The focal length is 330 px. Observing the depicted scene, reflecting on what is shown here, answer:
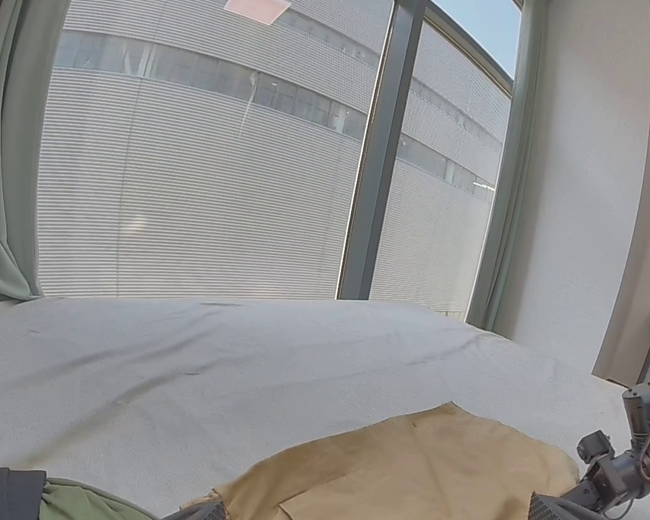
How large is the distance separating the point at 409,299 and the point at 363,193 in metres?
0.663

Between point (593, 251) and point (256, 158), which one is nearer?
point (256, 158)

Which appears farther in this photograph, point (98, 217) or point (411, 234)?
point (411, 234)

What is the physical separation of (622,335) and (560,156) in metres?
1.366

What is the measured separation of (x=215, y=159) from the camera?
4.094 feet

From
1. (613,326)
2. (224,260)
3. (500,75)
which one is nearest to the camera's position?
(224,260)

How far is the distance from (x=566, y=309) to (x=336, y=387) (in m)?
1.838

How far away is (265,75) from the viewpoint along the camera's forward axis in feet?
4.251

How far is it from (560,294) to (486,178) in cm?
89.4

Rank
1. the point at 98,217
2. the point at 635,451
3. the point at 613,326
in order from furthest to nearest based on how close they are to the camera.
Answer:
1. the point at 613,326
2. the point at 98,217
3. the point at 635,451

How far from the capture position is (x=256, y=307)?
1089 mm

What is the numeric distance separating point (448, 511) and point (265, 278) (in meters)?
1.251

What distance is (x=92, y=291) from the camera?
3.424ft

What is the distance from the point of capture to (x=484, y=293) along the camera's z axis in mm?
1924

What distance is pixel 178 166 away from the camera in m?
1.177

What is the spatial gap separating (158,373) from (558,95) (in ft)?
8.526

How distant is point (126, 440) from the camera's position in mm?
322

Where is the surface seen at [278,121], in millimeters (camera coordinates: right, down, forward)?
(-198, -577, 1357)

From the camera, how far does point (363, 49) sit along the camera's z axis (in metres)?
1.514

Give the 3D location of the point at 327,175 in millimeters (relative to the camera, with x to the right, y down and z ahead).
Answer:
(7, -388, 1520)

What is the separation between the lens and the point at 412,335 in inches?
40.18

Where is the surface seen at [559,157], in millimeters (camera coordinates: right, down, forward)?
(1462, -743, 1792)

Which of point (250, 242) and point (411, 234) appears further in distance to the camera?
point (411, 234)
